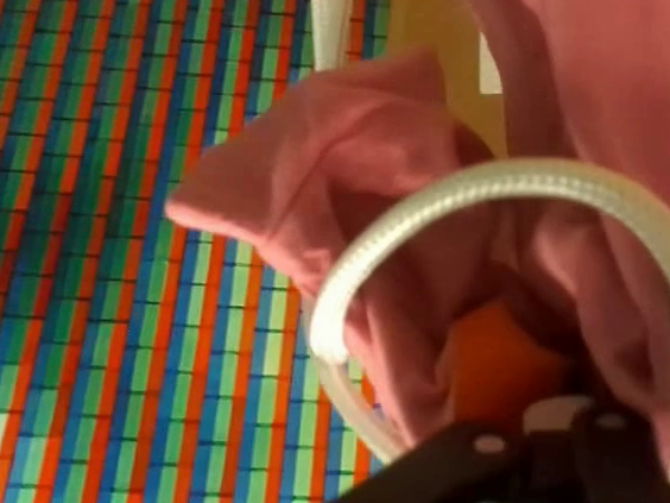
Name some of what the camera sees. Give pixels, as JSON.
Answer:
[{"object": "white cord", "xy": [531, 177]}]

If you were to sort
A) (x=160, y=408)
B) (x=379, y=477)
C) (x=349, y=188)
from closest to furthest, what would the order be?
1. (x=379, y=477)
2. (x=349, y=188)
3. (x=160, y=408)

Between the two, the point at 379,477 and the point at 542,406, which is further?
the point at 542,406

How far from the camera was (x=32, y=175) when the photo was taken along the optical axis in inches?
37.01

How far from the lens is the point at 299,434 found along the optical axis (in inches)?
32.26

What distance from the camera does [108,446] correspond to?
0.85 meters

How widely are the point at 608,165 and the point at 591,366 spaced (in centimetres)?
3.5

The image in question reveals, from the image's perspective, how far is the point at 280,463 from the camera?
812mm

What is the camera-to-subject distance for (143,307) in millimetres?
888

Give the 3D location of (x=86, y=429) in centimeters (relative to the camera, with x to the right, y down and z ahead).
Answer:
(-22.9, 16.8, 86.2)

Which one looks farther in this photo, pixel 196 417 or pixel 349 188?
pixel 196 417

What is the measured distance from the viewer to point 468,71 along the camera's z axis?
42.4 cm

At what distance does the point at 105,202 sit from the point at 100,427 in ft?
0.73

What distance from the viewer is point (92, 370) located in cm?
87.8

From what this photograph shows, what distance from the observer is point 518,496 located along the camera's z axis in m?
0.12

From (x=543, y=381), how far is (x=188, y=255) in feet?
2.53

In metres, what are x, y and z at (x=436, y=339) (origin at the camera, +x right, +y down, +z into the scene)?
(0.019, 0.016, 0.158)

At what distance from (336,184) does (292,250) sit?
0.048ft
